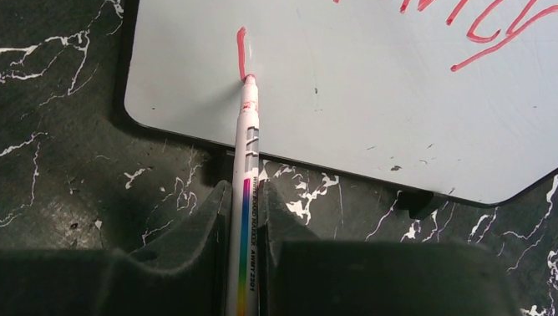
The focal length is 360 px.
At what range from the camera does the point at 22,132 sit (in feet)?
0.661

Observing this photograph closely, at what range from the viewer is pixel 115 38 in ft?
0.723

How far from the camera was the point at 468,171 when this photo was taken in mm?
256

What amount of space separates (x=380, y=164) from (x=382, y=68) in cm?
7.9

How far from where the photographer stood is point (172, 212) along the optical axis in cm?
23.4

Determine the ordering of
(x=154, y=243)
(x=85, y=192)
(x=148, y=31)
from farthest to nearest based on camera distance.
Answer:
(x=85, y=192), (x=148, y=31), (x=154, y=243)

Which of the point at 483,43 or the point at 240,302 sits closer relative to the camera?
the point at 240,302

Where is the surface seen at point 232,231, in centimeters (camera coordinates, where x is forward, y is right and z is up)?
(12.1, -1.5, -2.4)

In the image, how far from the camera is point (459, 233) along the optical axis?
1.070 feet

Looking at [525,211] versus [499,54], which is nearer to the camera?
[499,54]

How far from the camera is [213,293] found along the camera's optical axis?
0.083 m

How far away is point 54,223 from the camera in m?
0.208

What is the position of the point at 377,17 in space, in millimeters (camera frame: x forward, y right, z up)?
(162, 44, 63)

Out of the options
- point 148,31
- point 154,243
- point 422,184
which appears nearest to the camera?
point 154,243

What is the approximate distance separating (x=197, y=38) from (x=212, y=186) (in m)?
0.109

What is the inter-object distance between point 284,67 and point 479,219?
257 mm

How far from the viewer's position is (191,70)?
0.177m

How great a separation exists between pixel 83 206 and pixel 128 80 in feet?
0.288

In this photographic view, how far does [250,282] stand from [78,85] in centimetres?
17.4

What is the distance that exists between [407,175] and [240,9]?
0.165m

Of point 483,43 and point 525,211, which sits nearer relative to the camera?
point 483,43

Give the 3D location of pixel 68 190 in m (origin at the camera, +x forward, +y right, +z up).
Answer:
(0.211, -0.126, -0.019)

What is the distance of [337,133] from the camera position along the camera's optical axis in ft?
0.717
